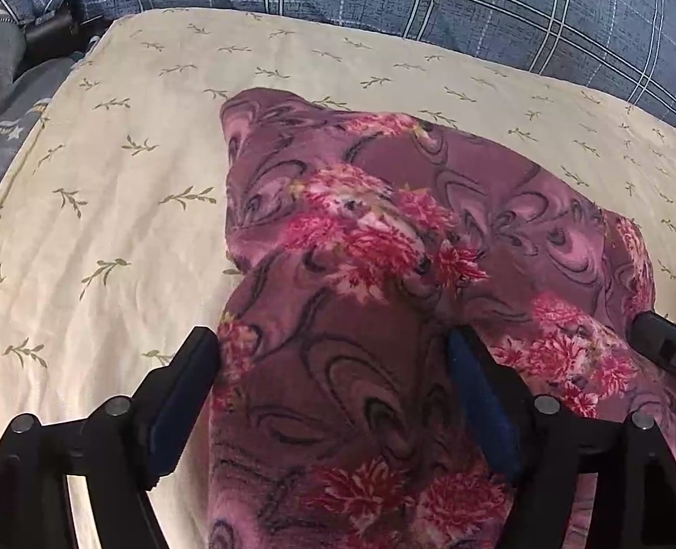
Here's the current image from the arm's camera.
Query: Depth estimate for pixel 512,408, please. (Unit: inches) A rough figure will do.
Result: 3 inches.
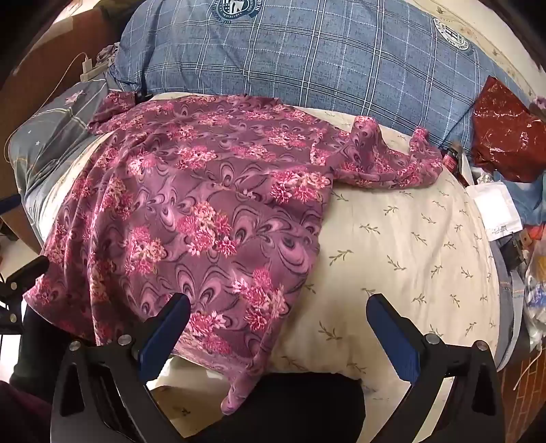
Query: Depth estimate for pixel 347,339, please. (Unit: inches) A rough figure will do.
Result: 7 inches.
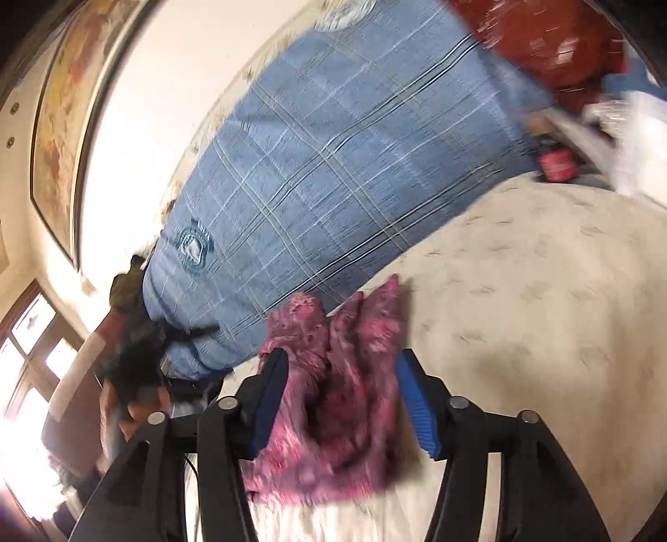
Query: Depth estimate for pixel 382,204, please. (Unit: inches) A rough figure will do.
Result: 13 inches.
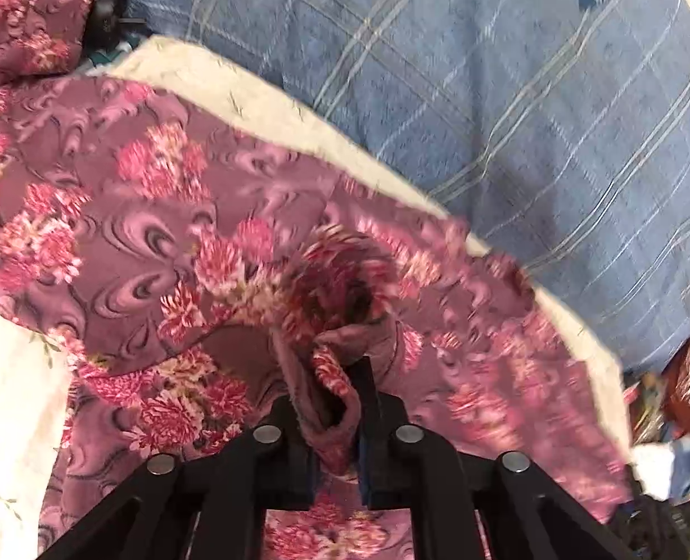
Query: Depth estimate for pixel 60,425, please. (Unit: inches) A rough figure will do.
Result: 4 inches.
